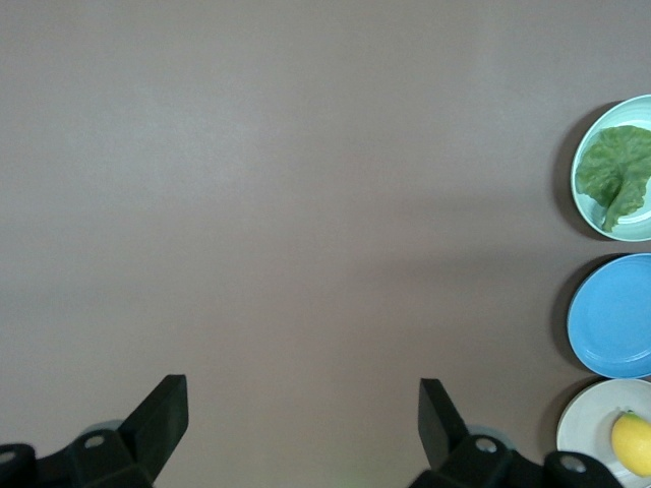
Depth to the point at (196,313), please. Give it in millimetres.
Somewhere near 593 mm.

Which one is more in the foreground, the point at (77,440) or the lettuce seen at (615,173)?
The closer one is the point at (77,440).

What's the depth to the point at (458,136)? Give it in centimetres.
The point at (458,136) sits about 54.7 cm away.

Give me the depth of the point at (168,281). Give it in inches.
Estimated at 22.9 in.

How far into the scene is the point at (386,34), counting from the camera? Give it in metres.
The point at (386,34) sits about 0.519 m away.

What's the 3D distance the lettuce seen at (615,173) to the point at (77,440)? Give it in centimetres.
It's about 66.1 cm.

